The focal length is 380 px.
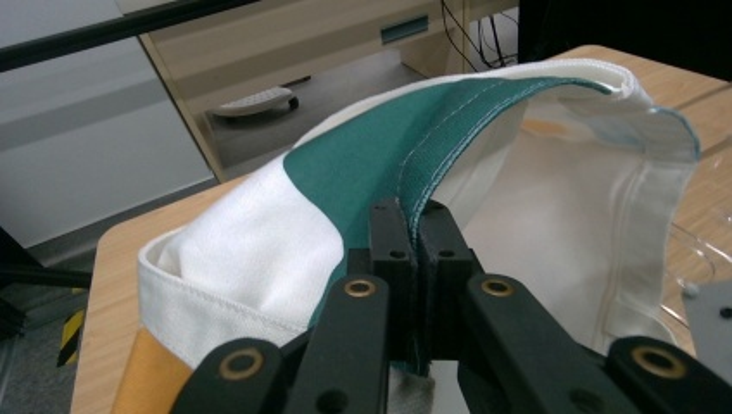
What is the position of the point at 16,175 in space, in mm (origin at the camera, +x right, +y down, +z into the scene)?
(-1125, -103, 1194)

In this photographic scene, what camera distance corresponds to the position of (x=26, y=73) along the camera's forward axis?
42.06 inches

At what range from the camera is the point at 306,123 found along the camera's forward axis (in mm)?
1830

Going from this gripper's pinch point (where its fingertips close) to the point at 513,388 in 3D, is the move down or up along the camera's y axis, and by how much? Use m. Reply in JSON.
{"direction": "down", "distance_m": 0.019}

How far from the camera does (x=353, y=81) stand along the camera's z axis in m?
2.102

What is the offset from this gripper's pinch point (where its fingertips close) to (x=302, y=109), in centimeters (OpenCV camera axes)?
(-34.2, -51.5, 183.2)

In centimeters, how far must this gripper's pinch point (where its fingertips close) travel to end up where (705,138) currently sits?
48.1

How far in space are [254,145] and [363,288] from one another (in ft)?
5.841

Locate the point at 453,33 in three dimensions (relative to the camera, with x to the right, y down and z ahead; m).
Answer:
(0.375, -0.756, 1.623)

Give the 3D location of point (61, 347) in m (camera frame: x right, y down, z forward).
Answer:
(-0.890, 0.410, 1.083)

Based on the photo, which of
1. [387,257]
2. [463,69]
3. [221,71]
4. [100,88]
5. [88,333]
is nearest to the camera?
[387,257]

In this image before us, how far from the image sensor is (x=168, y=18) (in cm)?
87.7

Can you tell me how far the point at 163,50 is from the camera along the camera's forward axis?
1.205 m

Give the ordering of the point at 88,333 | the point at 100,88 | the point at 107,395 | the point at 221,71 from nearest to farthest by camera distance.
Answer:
the point at 107,395
the point at 88,333
the point at 100,88
the point at 221,71

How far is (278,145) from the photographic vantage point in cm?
171.6

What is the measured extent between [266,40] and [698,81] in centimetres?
122.2

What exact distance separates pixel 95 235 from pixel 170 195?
300 mm

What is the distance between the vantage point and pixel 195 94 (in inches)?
52.06

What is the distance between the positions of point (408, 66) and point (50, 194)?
1.754 metres

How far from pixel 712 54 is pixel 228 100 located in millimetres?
1599

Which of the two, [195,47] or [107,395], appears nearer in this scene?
[107,395]

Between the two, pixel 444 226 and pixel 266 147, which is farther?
pixel 266 147

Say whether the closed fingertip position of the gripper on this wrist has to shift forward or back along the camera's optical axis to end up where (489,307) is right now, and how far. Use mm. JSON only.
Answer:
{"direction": "back", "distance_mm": 48}

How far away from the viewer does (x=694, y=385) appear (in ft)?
0.166

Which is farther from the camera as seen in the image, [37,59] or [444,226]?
[37,59]

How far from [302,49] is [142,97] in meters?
0.576

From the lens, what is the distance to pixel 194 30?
1213 millimetres
